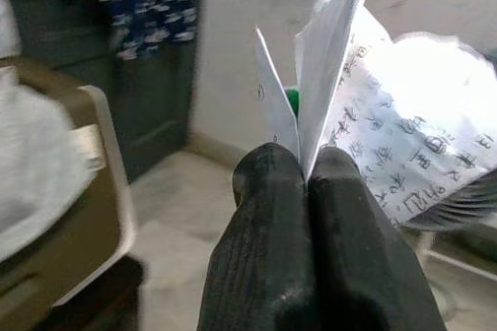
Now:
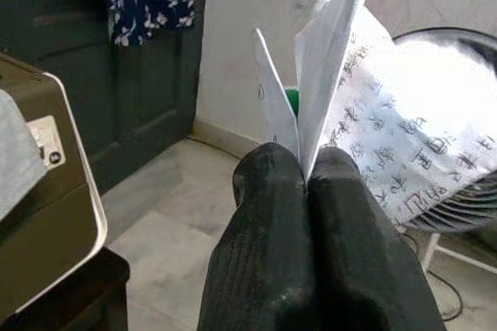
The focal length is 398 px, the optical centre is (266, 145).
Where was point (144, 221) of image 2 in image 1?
[144, 230]
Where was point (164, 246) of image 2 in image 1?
[165, 255]
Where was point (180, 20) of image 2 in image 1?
[181, 35]
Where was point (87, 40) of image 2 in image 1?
[92, 54]
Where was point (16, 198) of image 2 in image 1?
[71, 198]
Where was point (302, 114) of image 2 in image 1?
on the gripper
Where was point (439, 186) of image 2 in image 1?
moved
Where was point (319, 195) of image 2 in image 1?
on the gripper
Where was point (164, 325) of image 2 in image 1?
out of view
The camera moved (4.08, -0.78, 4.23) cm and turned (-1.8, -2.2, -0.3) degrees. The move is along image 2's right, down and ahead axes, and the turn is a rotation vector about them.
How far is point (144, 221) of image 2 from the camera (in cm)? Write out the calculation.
Same point in image 1: (144, 230)
Lens distortion: small
Corrected for the turn = (144, 230) rotated by (1.8, 2.2, 0.3) degrees = (161, 216)
Shift in x = 161 − 144 = 17 px
Pixels from centre = 161 − 266 = -105 px
Depth = (focal length × move right − pixels from centre × move ahead) / shift = (398 × 4.08 − (-105) × 4.23) / 17 = (1623.84 − (-444.15)) / 17 = 2067.99 / 17 = 121.6 cm
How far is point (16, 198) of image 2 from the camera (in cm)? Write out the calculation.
Same point in image 1: (71, 198)
Lens distortion: small
Corrected for the turn = (71, 198) rotated by (1.8, 2.2, 0.3) degrees = (90, 184)
Shift in x = 90 − 16 = 74 px
Pixels from centre = 90 − 266 = -176 px
Depth = (focal length × move right − pixels from centre × move ahead) / shift = (398 × 4.08 − (-176) × 4.23) / 74 = (1623.84 − (-744.48)) / 74 = 2368.32 / 74 = 32.0 cm
